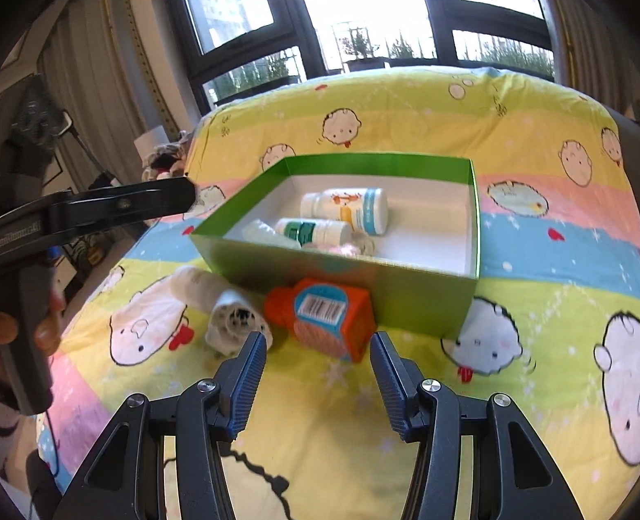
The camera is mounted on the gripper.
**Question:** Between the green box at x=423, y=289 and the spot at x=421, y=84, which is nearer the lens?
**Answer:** the green box at x=423, y=289

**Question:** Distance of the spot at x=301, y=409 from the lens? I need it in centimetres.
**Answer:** 16 centimetres

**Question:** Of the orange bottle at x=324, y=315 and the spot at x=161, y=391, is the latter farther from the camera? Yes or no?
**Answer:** yes

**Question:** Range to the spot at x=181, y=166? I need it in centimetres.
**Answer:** 61 centimetres

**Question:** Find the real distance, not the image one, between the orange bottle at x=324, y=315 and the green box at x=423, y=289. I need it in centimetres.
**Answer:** 7 centimetres

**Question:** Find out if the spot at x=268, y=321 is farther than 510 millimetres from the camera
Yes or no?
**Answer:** no

